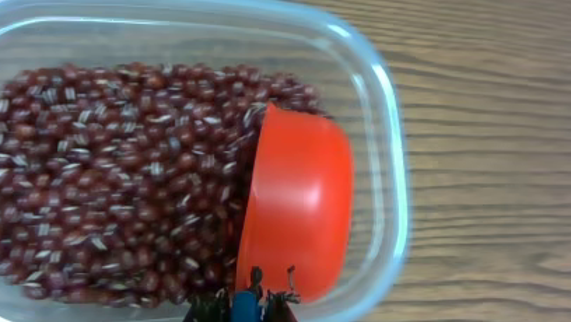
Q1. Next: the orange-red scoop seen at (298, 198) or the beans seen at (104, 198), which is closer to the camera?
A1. Depth-wise, of the orange-red scoop seen at (298, 198) and the beans seen at (104, 198), the nearer is the orange-red scoop.

